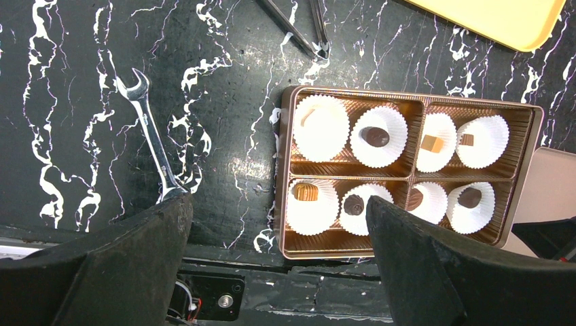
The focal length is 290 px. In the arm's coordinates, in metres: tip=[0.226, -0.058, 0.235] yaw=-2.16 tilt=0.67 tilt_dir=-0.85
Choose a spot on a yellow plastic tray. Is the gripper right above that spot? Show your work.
Yellow plastic tray: at (515, 22)
Going straight down, the gripper lands at: (245, 140)
Offset right in the image ≈ 0.355 m
Offset up in the image ≈ 0.149 m
Image right, in the arm's axes = (cos(yaw), sin(yaw)) = (cos(-2.16), sin(-2.16)) = (-0.556, -0.831)
Image up, in the arm's axes = (-sin(yaw), cos(yaw)) = (0.831, -0.556)
Move = offset right · image right + offset up · image up = 0.355 · (-0.556, -0.831) + 0.149 · (0.831, -0.556) = (-0.074, -0.378) m
Target = tip + move = (0.226, -0.058) + (-0.074, -0.378) = (0.152, -0.436) m
Length of the move = √((-0.074)² + (-0.378)²) = 0.385 m
Lined up (within 0.02 m)? 0.385 ≥ 0.02, so no
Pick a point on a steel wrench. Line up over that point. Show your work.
Steel wrench: at (134, 93)
Going straight down, the gripper lands at: (245, 140)
Offset right in the image ≈ -0.121 m
Offset up in the image ≈ 0.056 m
Image right, in the arm's axes = (cos(yaw), sin(yaw)) = (cos(-2.16), sin(-2.16)) = (-0.556, -0.831)
Image up, in the arm's axes = (-sin(yaw), cos(yaw)) = (0.831, -0.556)
Move = offset right · image right + offset up · image up = -0.121 · (-0.556, -0.831) + 0.056 · (0.831, -0.556) = (0.114, 0.069) m
Target = tip + move = (0.226, -0.058) + (0.114, 0.069) = (0.340, 0.011) m
Length of the move = √(0.114² + 0.069²) = 0.133 m
Already lined up (within 0.02 m)? 0.133 ≥ 0.02, so no
